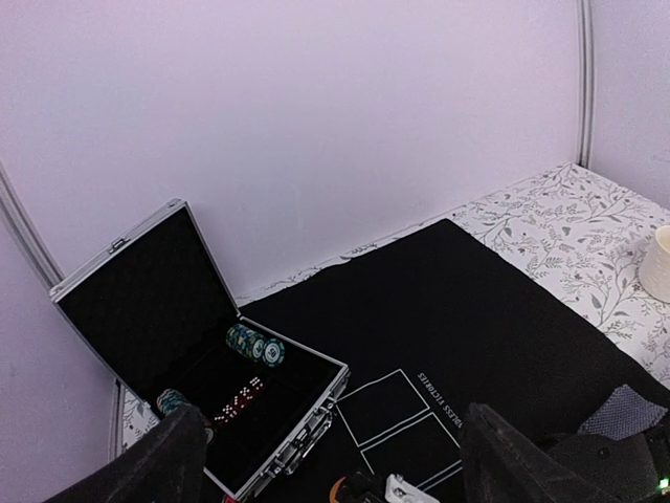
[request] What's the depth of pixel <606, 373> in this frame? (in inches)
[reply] 13.2 in
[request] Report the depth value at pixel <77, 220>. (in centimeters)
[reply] 46.1 cm
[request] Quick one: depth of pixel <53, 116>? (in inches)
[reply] 15.0 in
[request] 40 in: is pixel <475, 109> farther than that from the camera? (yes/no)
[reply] no
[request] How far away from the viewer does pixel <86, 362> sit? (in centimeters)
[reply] 49.2 cm
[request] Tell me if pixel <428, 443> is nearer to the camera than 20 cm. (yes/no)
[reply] no
